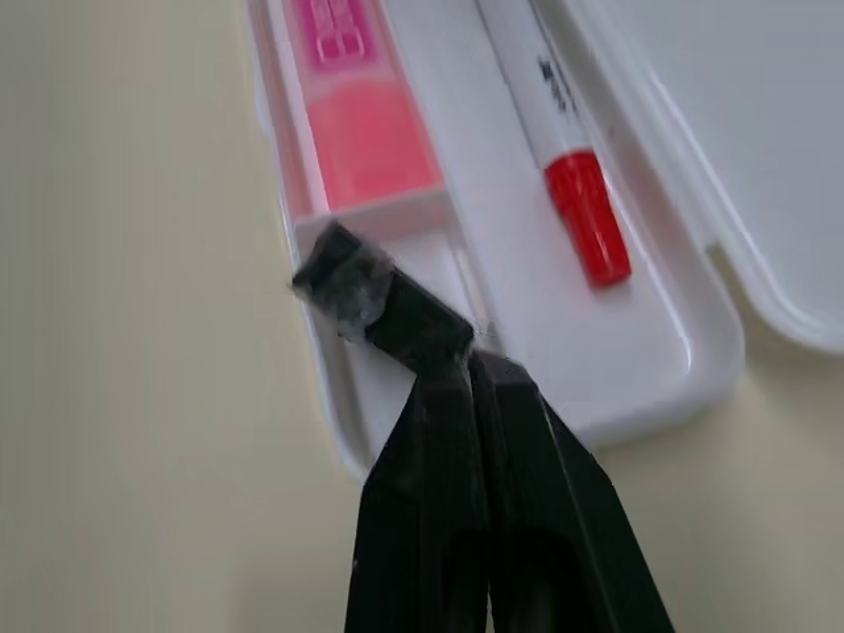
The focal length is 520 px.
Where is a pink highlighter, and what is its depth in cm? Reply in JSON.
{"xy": [364, 144], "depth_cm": 12.5}
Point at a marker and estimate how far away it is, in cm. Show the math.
Location: (561, 145)
Opposite edges: (531, 148), (581, 128)
Size in the image = √((581 − 531)² + (148 − 128)²) = 54 px
Physical size ≈ 1.3 cm
Distance from the camera = focal length × physical size / size in the image = 520 × 1.3 / 54 = 12.5 cm
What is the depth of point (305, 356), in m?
0.121
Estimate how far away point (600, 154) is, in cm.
13.3
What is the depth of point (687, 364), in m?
0.115
